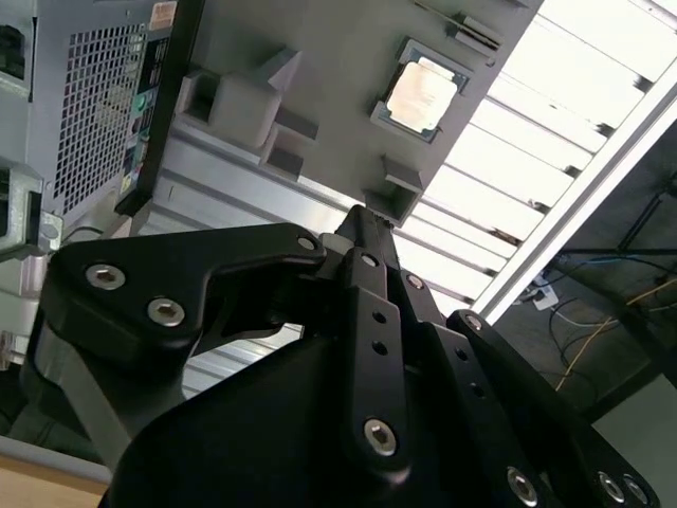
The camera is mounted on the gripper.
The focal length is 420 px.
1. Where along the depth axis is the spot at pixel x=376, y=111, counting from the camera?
The spot at pixel x=376, y=111 sits about 32cm away.
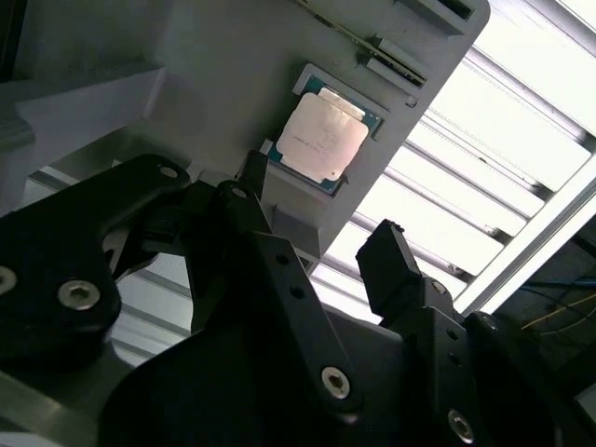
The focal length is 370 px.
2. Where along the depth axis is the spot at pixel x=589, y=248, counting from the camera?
The spot at pixel x=589, y=248 sits about 116cm away.
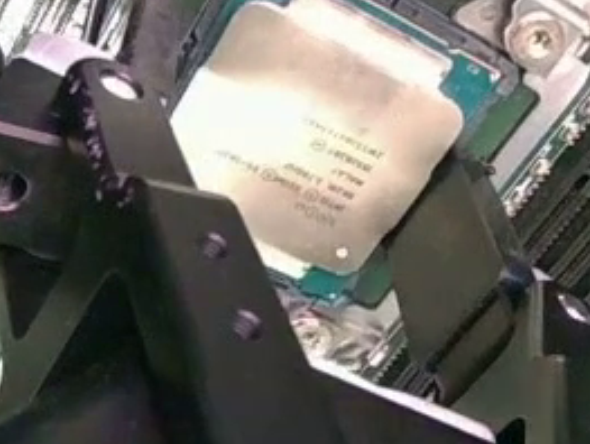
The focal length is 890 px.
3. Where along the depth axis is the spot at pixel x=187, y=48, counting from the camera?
The spot at pixel x=187, y=48 sits about 14cm away.
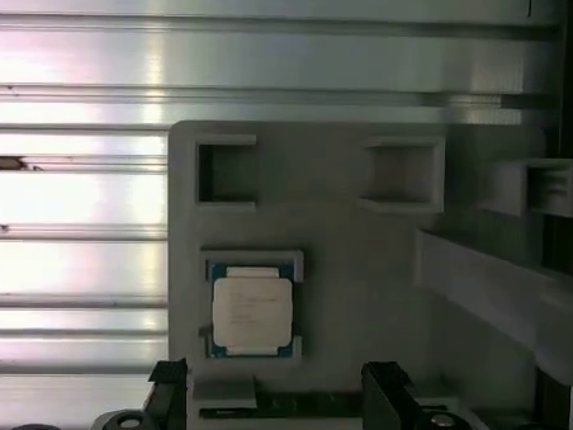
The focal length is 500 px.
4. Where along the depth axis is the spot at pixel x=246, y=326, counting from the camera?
The spot at pixel x=246, y=326 sits about 27cm away.
